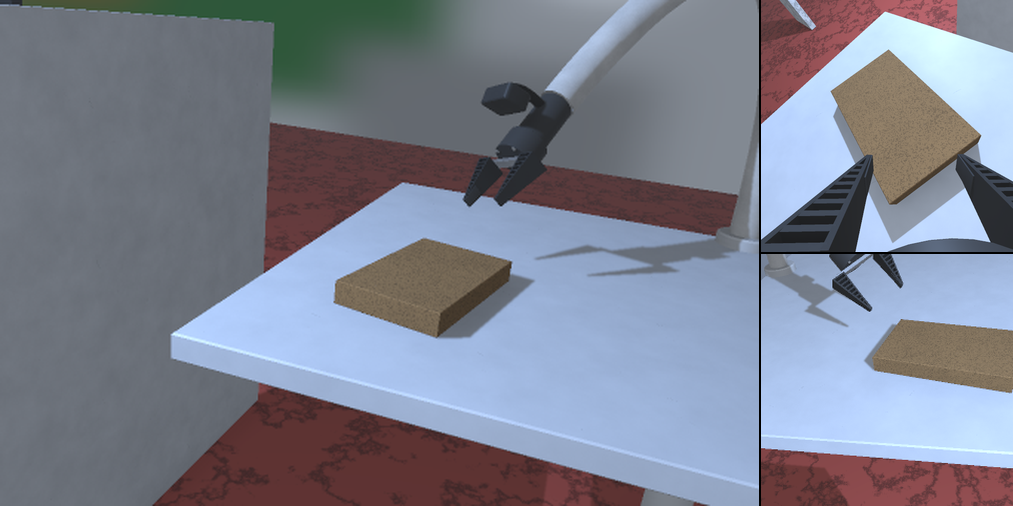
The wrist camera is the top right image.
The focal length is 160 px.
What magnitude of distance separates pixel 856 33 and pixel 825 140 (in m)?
1.57

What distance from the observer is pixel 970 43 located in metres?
0.27

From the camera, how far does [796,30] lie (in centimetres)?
203.2

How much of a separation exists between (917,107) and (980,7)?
1.821 ft

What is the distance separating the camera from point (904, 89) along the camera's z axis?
238 millimetres

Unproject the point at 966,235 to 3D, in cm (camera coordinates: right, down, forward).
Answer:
(8.6, 11.8, 16.1)

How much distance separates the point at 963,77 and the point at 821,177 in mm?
276

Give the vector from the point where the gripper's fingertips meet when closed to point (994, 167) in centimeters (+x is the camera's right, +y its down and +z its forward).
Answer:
(10.7, 2.2, 5.8)

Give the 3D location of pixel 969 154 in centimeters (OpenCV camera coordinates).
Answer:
(10.6, 3.6, 19.3)

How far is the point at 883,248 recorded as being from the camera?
0.19 metres

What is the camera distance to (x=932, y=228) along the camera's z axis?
0.18 m

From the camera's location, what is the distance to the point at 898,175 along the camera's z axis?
187 millimetres

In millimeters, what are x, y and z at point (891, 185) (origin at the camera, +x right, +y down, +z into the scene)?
(7, 70, 185)

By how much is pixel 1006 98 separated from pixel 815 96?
1.148 feet

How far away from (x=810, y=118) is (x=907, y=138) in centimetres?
21.8

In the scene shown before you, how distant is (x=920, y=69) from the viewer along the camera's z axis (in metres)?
0.28

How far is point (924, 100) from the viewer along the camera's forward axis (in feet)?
0.71

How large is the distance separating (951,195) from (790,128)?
0.32 m

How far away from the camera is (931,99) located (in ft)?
0.70
